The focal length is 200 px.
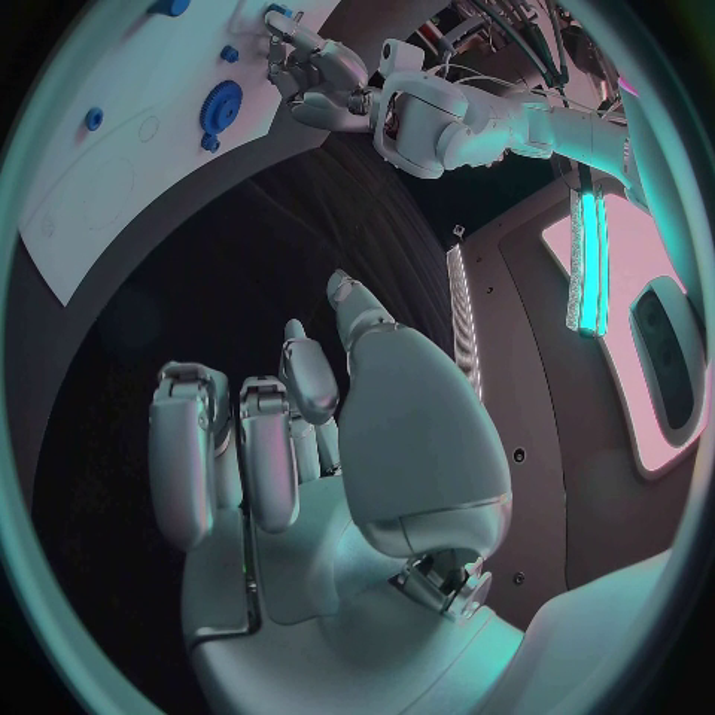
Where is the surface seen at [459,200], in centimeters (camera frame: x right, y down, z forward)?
(159.8, -186.1, 239.2)

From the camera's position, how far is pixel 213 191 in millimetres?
283

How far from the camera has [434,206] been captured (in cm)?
260.4

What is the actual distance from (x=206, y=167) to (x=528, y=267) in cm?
245.2

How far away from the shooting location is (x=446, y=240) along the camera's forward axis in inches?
114.01

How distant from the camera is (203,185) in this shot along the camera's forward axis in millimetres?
243

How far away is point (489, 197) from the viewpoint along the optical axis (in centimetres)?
213.1

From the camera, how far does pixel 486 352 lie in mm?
1577

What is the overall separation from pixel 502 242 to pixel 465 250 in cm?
66.6

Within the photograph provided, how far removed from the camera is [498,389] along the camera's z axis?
1318mm

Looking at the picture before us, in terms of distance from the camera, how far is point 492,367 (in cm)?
145.6

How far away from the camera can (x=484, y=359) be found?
155.7 cm

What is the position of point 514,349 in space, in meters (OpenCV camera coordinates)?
(1.345, -0.052, 1.343)

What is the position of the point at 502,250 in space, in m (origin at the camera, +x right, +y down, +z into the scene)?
(1.830, -1.030, 1.908)
